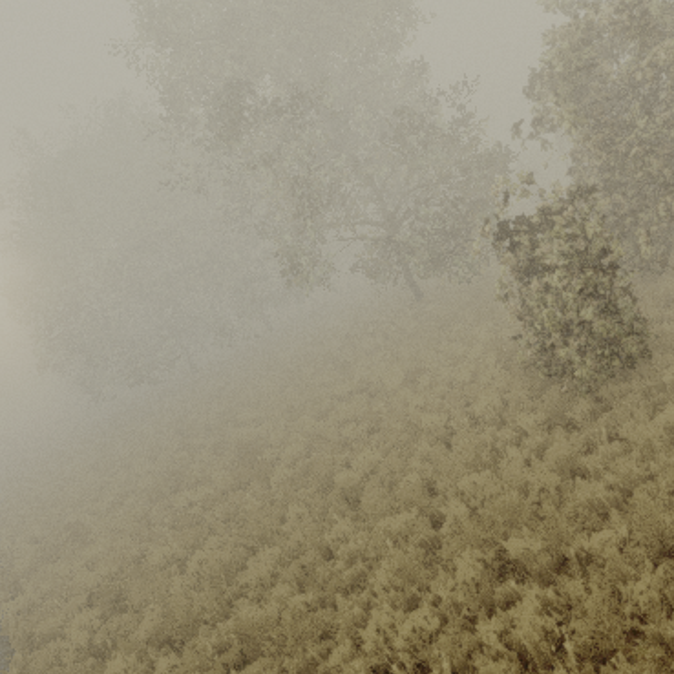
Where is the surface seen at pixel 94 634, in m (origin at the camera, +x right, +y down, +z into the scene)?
(-4.29, 5.37, 11.90)

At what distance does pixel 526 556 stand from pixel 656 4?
31.6 feet

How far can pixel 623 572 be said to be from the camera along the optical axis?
237 inches

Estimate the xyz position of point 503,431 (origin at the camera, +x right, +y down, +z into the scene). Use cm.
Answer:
(303, 169, 1034)

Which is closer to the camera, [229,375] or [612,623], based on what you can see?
[612,623]

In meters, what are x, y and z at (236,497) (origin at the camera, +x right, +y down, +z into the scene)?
(-2.13, 3.56, 13.94)

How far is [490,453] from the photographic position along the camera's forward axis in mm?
10573

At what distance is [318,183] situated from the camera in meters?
20.3

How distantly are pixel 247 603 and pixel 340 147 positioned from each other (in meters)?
18.0

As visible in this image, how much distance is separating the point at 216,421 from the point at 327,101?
12.6 m

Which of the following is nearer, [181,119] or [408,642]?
[408,642]

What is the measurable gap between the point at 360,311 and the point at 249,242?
1066cm

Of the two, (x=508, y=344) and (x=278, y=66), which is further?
(x=278, y=66)

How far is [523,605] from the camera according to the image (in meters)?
6.33

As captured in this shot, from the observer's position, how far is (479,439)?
10.5m

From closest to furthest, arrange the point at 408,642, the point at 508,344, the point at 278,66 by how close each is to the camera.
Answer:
the point at 408,642 → the point at 508,344 → the point at 278,66

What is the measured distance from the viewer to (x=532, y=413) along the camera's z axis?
998 cm

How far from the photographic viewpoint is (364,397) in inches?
672

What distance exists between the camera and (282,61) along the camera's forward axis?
77.5ft

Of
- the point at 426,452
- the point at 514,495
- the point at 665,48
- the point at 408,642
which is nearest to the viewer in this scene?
the point at 408,642

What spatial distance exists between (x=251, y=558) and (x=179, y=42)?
1839 cm

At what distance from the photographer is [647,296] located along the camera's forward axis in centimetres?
1270
